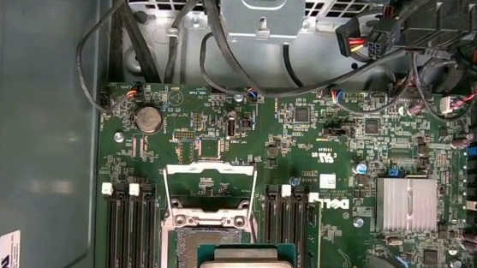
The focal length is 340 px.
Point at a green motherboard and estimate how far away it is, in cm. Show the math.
Position in the image: (327, 165)
Endpoints: (96, 207), (465, 211)
Span in pixels = √((465 - 96)² + (211 - 207)²) = 369 px
Actual span ≈ 30.1 cm
Depth = focal length · actual span / span in pixels = 340 · 30.1 / 369 = 27.7 cm
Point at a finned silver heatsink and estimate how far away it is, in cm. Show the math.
Position in the image: (406, 199)
Endpoints: (377, 205), (437, 205)
Span in pixels = 437 - 377 = 60 px
Actual span ≈ 4.7 cm
Depth = focal length · actual span / span in pixels = 340 · 4.7 / 60 = 26.6 cm
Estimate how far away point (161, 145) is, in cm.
27.1
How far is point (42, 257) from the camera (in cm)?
19.0
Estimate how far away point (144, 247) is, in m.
0.268
